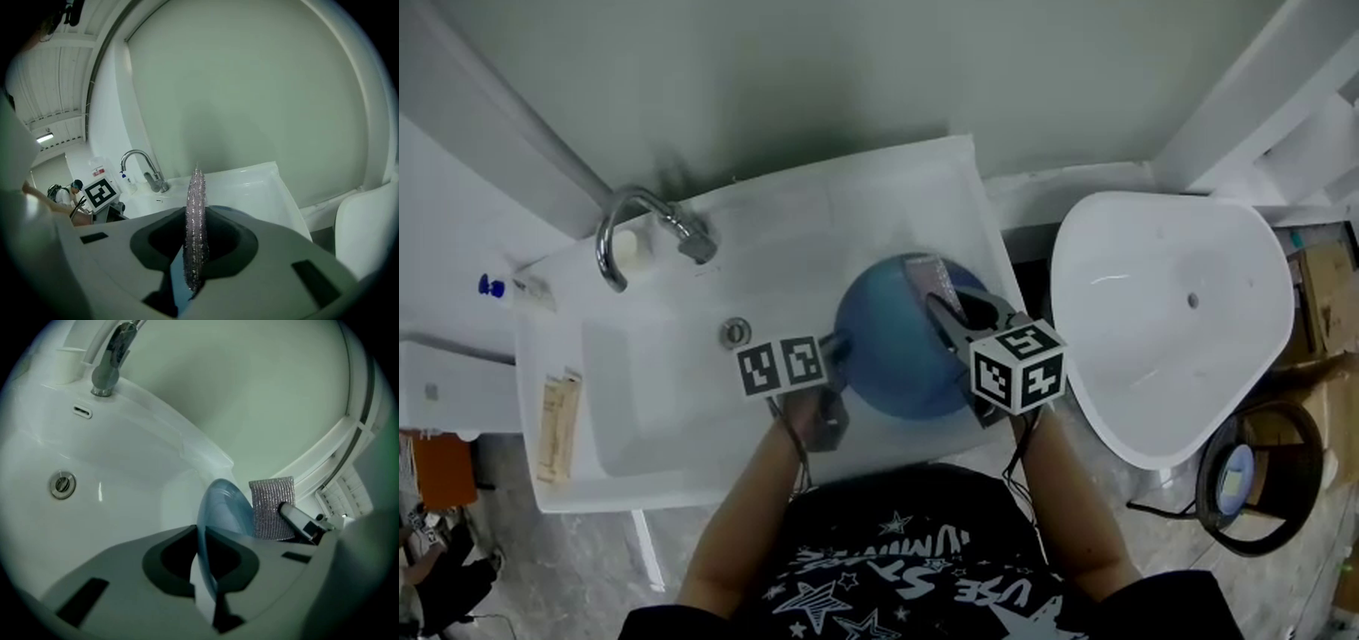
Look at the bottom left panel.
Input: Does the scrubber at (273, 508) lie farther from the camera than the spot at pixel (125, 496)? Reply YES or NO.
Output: NO
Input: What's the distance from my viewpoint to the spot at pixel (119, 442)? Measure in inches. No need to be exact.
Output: 6 inches
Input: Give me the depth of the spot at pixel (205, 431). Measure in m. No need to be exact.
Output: 0.43 metres
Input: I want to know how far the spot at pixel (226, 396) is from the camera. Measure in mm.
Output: 309 millimetres
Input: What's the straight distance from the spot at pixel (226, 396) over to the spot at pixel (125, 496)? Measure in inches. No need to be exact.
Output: 20 inches
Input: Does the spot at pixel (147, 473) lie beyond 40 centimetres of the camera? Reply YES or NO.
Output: NO
